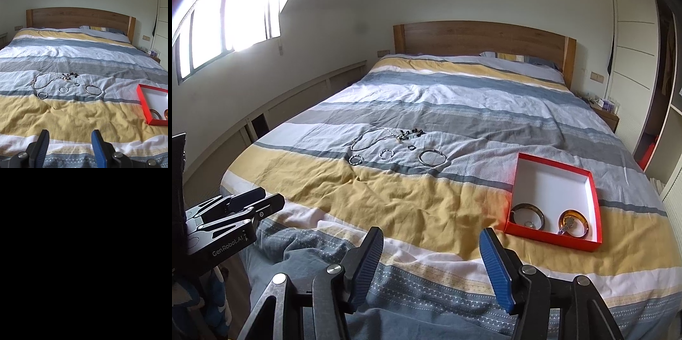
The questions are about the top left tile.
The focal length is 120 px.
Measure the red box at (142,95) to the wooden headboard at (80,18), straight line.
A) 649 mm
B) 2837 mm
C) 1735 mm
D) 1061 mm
C
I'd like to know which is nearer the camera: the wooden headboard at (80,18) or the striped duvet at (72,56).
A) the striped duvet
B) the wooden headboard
A
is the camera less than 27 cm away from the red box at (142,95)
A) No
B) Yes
A
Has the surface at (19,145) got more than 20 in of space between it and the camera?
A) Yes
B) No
B
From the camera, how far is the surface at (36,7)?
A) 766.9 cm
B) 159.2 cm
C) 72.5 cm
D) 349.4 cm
B
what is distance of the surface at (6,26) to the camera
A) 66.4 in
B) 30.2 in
A
